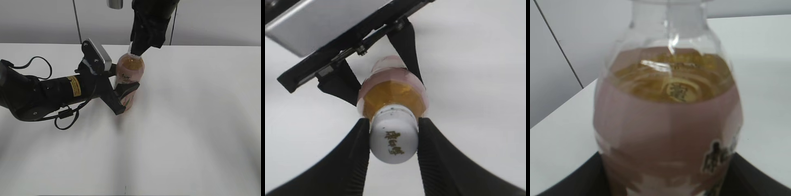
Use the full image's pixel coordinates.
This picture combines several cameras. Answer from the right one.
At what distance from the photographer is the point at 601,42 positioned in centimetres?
56.6

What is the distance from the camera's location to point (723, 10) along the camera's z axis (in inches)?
24.50

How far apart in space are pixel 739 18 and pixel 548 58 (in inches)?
20.71

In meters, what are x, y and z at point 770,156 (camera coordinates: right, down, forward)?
(0.126, 0.074, 0.231)

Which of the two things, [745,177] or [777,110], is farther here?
[777,110]

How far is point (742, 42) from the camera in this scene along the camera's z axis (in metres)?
0.472

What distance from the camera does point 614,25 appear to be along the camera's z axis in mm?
588

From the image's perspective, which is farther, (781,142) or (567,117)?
(567,117)

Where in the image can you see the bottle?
(668, 122)

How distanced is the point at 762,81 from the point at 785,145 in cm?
13.3

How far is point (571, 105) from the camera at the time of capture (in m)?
0.406

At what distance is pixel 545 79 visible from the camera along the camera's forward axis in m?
0.471

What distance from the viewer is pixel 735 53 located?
436 mm

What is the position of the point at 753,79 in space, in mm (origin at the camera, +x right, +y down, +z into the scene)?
(161, -20, 350)

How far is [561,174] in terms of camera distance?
272 millimetres

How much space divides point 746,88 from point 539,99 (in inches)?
17.42

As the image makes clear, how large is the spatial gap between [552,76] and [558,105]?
0.252 feet

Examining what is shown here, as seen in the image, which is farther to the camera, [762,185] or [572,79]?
[572,79]
